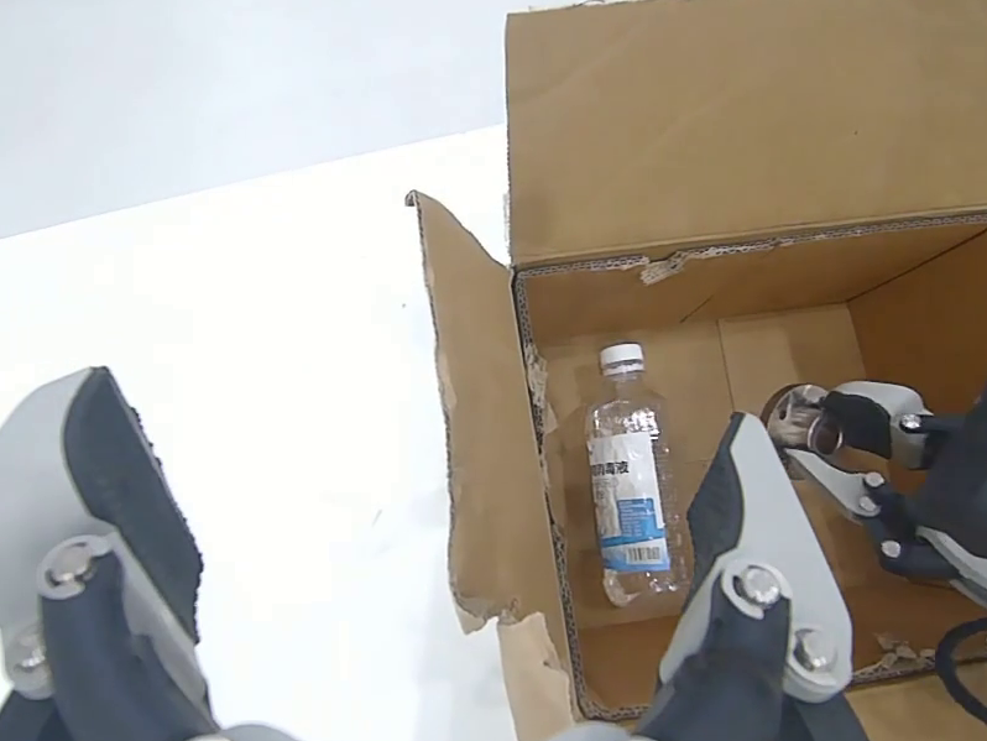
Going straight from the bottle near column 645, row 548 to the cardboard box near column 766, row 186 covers 22.9 centimeters.
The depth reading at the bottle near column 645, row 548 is 38.7 centimeters.
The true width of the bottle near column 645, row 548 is 5.3 centimeters.
